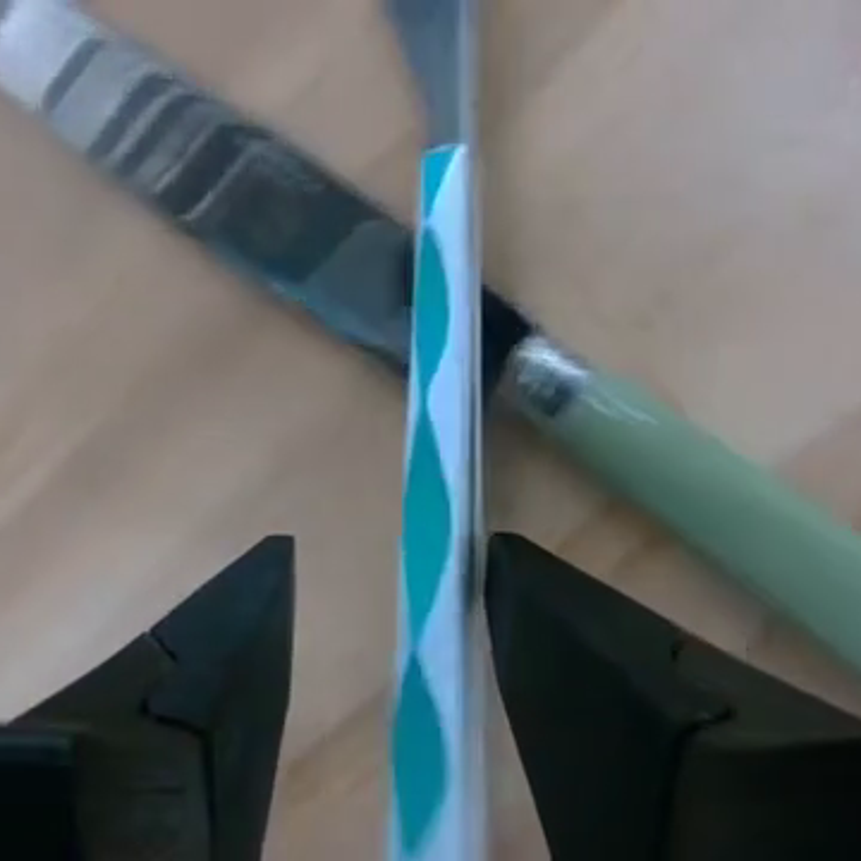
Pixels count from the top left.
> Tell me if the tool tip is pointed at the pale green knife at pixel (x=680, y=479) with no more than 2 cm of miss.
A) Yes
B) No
B
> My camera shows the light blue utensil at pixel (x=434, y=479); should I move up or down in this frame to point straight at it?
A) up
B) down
A
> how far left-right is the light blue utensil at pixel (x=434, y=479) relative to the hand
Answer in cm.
right 0.4 cm
